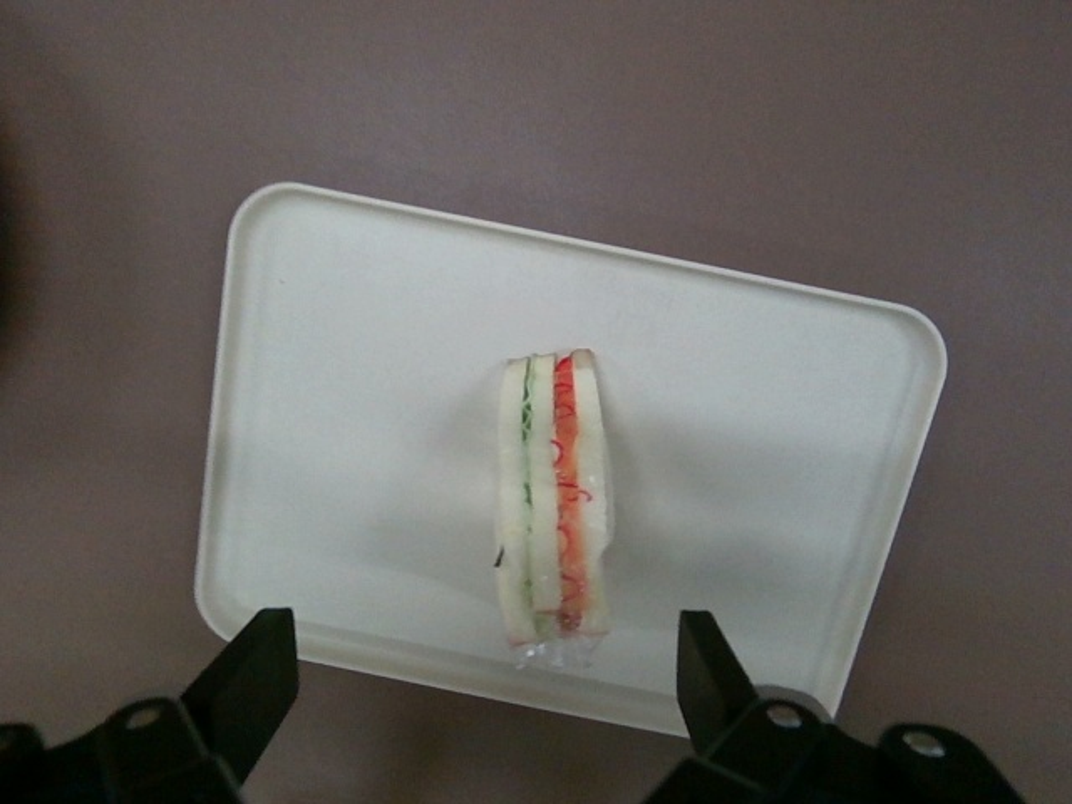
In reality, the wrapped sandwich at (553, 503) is 53 mm wide.
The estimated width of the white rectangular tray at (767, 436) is 270 mm.
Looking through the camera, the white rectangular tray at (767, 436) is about 354 mm away.
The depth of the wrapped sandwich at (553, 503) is 301 mm.
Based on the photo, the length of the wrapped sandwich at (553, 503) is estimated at 154 mm.
